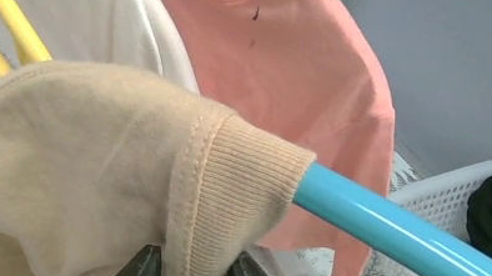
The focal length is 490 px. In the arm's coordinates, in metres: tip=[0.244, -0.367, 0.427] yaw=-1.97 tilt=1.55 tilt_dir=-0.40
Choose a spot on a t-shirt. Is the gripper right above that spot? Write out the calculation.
T-shirt: pixel (276, 48)
Where the gripper would land: (188, 258)
Error right in the image ≈ 0.068 m
Error up in the image ≈ 0.243 m
Image right, in the arm's axes = (cos(yaw), sin(yaw)) = (cos(-1.97), sin(-1.97)) = (-0.389, -0.921)
Image up, in the arm's axes = (-sin(yaw), cos(yaw)) = (0.921, -0.389)
Move = error right · image right + error up · image up = 0.068 · (-0.389, -0.921) + 0.243 · (0.921, -0.389) = (0.197, -0.157) m
Target = tip + move = (0.244, -0.367) + (0.197, -0.157) = (0.441, -0.524) m
Distance to move = √(0.197² + (-0.157)²) = 0.252 m
Lined up (within 0.02 m)? 0.252 ≥ 0.02, so no
